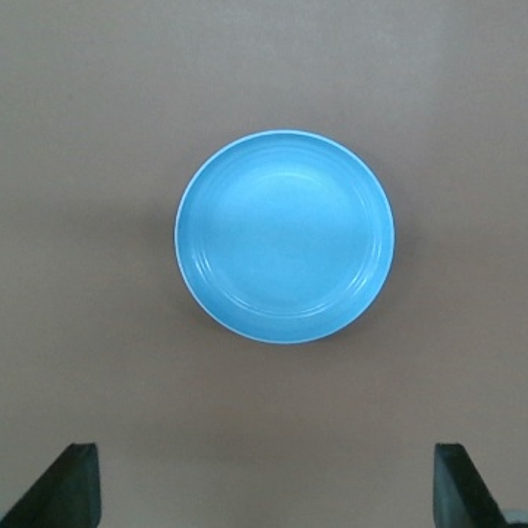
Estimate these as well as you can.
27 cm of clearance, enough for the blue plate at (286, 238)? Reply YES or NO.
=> YES.
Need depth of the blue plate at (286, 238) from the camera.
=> Approximately 53 cm.
